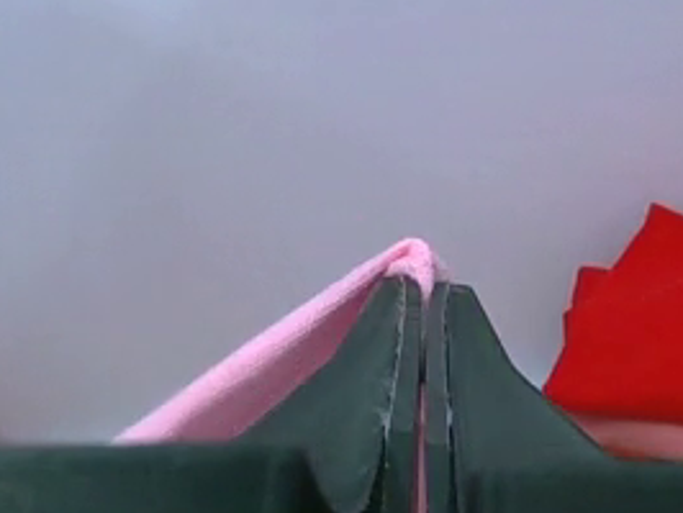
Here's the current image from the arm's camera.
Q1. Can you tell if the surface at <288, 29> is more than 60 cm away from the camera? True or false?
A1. true

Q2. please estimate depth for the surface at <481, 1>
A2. about 77.5 cm

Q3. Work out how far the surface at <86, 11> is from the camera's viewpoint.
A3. about 81.8 cm

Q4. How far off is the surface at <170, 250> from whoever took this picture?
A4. about 93.0 cm

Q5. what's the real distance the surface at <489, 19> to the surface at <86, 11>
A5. about 32.4 cm

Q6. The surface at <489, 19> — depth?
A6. about 78.2 cm

